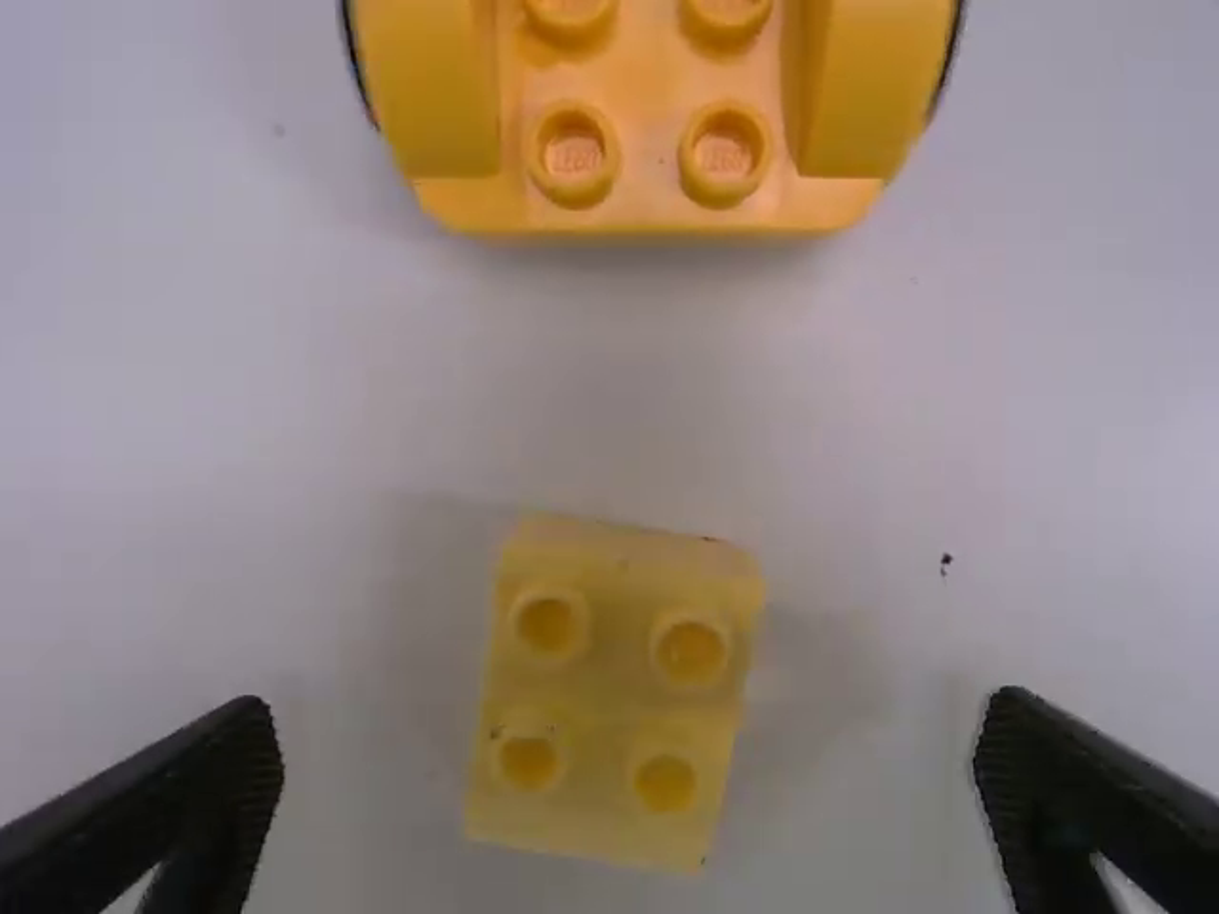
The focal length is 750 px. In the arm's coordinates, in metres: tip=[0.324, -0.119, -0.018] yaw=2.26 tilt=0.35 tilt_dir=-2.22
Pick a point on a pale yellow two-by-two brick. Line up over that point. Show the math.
Pale yellow two-by-two brick: pixel (610, 711)
Spot straight below the gripper: (629, 733)
Offset right in the image ≈ -0.001 m
Offset up in the image ≈ 0.005 m
Image right, in the arm's axes = (cos(yaw), sin(yaw)) = (cos(2.26), sin(2.26)) = (-0.636, 0.772)
Image up, in the arm's axes = (-sin(yaw), cos(yaw)) = (-0.772, -0.636)
Move = offset right × image right + offset up × image up = -0.001 × (-0.636, 0.772) + 0.005 × (-0.772, -0.636) = (-0.003, -0.004) m
Goal = tip + move = (0.324, -0.119) + (-0.003, -0.004) = (0.321, -0.123) m
Distance to move = √((-0.003)² + (-0.004)²) = 0.005 m
Lined up to begin with (within 0.02 m)? 0.005 < 0.02, so yes
